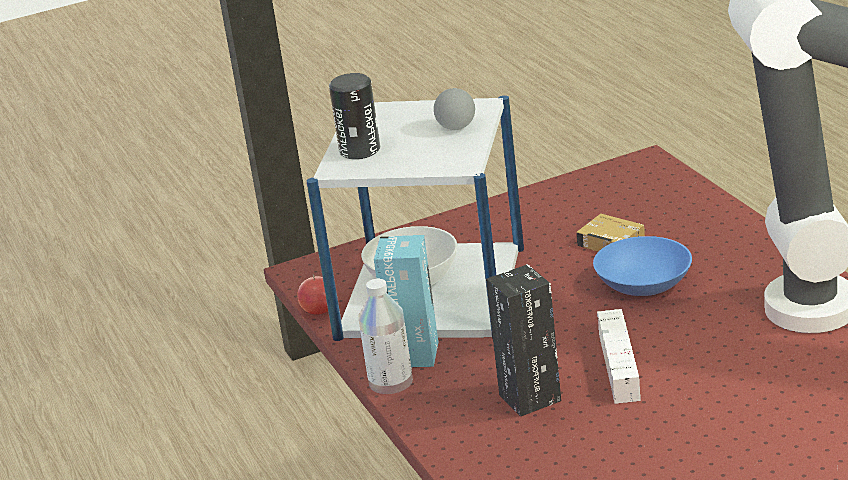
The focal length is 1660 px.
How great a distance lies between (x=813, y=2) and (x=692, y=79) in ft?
10.508

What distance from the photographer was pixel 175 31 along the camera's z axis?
6.462 metres

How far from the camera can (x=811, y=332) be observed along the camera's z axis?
100.22 inches

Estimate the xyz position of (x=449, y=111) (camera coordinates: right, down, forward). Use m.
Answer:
(0.040, -0.202, 2.618)

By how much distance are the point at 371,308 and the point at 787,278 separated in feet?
2.113

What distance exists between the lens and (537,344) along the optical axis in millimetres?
2407

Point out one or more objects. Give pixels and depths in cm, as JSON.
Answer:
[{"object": "bowl", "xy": [642, 265], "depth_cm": 277.4}]

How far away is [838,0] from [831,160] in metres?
1.268

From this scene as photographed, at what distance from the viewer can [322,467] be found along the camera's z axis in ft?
12.634

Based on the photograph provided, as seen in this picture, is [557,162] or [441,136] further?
[557,162]

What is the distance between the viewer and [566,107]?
542.8cm

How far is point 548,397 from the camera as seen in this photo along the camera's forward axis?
2.456 meters

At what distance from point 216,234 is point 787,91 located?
2.800 m

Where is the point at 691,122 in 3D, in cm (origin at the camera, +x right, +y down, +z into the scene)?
(83.9, -36.9, 522.1)

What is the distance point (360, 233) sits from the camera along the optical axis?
4.832 meters

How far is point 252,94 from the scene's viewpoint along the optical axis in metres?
3.916

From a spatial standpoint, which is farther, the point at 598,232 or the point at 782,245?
the point at 598,232
